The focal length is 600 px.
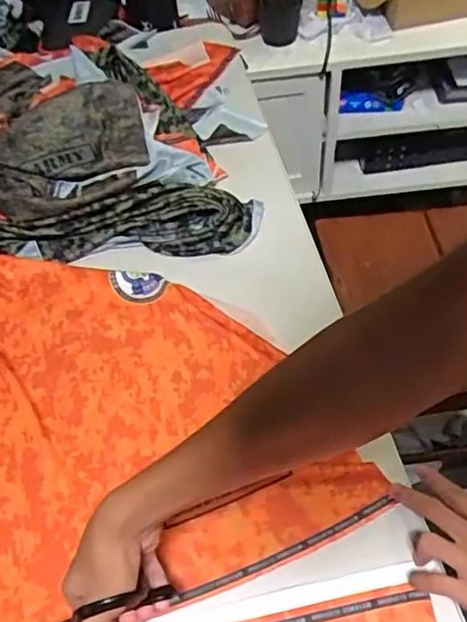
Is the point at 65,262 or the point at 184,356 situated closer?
the point at 184,356

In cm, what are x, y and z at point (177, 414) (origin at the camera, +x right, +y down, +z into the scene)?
(-5.8, 10.6, 61.0)

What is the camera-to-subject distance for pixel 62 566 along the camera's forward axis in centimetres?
52.9

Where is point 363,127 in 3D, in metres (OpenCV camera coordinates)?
(0.271, -0.382, 1.295)

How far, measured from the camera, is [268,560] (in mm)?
512

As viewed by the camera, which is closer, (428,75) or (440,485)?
(440,485)

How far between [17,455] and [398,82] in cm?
102.1

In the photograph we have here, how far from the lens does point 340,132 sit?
128.8cm

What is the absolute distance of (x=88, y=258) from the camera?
2.462 ft

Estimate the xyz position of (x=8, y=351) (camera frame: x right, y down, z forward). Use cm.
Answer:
(-25.5, 4.7, 67.6)

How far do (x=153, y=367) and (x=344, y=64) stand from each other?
77.2 centimetres

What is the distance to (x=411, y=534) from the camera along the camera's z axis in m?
0.514

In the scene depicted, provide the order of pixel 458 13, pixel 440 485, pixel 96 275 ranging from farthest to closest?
1. pixel 458 13
2. pixel 96 275
3. pixel 440 485

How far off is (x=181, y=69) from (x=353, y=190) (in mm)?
580

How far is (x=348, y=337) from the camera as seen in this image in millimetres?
351

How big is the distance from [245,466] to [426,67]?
41.95 inches

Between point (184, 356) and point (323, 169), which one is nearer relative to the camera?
point (184, 356)

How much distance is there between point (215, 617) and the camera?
488mm

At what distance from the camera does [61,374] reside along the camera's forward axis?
65.7cm

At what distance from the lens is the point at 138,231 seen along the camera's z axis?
74.1 cm

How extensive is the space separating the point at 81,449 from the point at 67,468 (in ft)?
0.080

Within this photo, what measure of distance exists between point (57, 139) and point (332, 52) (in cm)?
58.0

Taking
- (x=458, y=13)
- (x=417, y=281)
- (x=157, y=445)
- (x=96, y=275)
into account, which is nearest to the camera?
(x=417, y=281)
